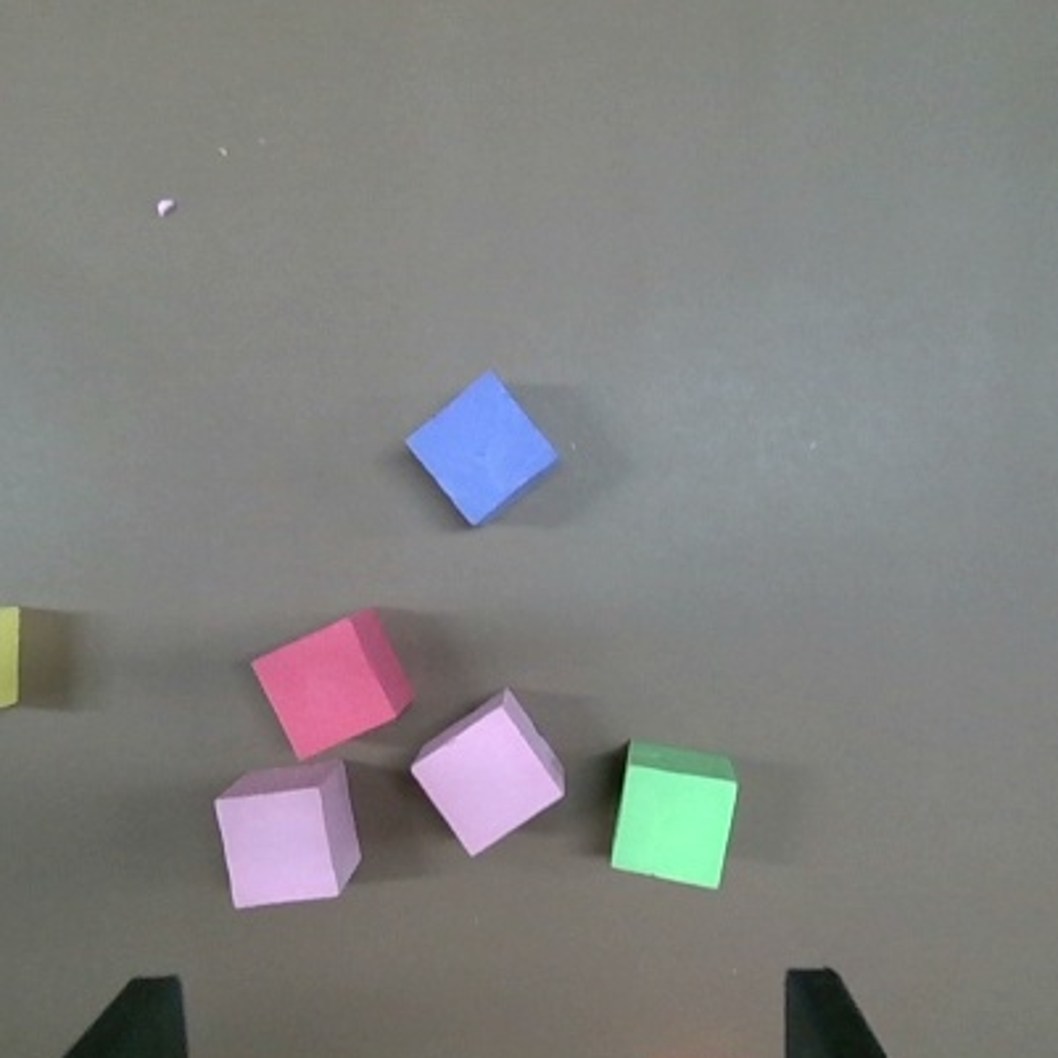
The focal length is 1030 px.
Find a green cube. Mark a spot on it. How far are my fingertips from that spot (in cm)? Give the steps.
Where the fingertips would meet: at (487, 985), depth ≈ 16.4 cm
Green cube: at (682, 792), depth ≈ 55.2 cm
Forward = object depth − fingertip depth = 55.2 − 16.4 = 38.8 cm
Right of the fingertips ≈ 7.9 cm
Down from the fingertips ≈ 3.7 cm
Distance = √(forward² + right² + down²) = √(38.8² + 7.9² + 3.7²) = 39.8 cm
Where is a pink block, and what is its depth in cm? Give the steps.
Location: (486, 769)
Edge pixels: (439, 808), (541, 737)
Size in pixels = √((541 − 439)² + (808 − 737)²) = 124 px
Real size ≈ 6.7 cm
Distance from the camera = focal length × real size / size in pixels = 1030 × 6.7 / 124 = 55.7 cm
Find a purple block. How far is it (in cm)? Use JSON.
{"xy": [288, 821], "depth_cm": 55.2}
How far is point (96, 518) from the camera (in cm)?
60.2
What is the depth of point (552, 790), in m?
0.55
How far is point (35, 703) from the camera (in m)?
0.62
